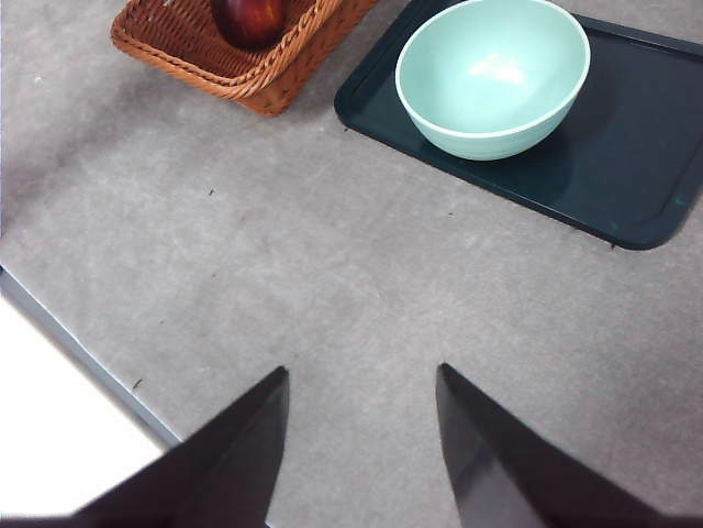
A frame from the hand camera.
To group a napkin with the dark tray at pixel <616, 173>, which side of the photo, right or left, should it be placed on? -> right
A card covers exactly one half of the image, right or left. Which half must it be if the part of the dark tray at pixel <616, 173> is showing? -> left
